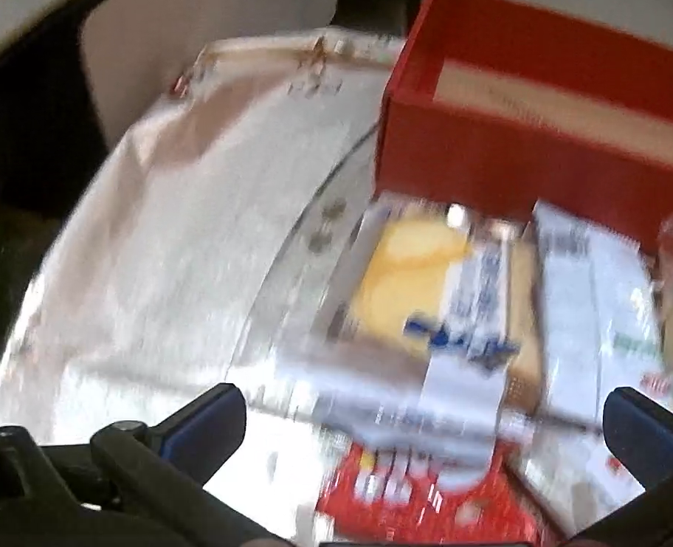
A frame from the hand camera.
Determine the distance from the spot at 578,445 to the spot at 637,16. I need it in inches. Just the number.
57.6
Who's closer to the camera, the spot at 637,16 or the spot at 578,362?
spot at 578,362
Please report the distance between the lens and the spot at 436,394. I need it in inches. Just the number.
7.3
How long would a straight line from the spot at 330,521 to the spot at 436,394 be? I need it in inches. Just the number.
2.5
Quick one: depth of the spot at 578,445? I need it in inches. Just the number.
8.0
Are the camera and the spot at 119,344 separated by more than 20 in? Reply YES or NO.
NO.
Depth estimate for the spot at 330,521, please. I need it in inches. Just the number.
7.5
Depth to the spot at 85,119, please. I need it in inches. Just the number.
12.1
